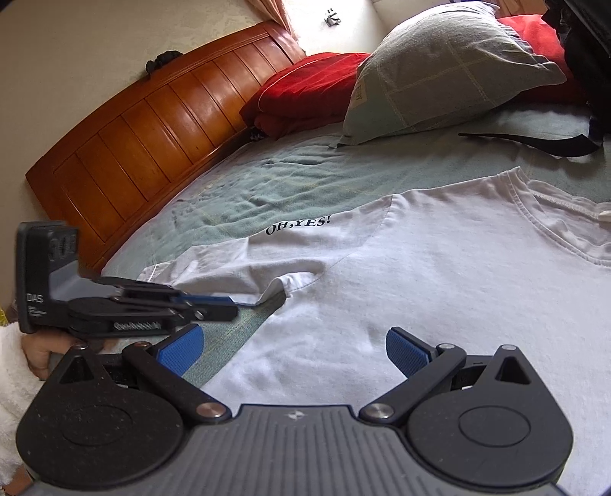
What depth would a depth sensor at the camera report for the green-sheeted bed near (267, 183)?
I'd estimate 56.3cm.

depth from camera for pixel (168, 322)
Roughly 19.1cm from the viewpoint.

Roughly how far is the white shirt near (420, 275) from pixel (344, 376) in the actual scene?
roughly 9.3cm

camera to the white shirt near (420, 275) distance pls
19.8cm, roughly.

Tell me the distance from the viewpoint to pixel (356, 31).
Somewhere near 157.7cm.

Pixel (190, 339) nearer to the lens than pixel (445, 332)? Answer yes or no.
yes

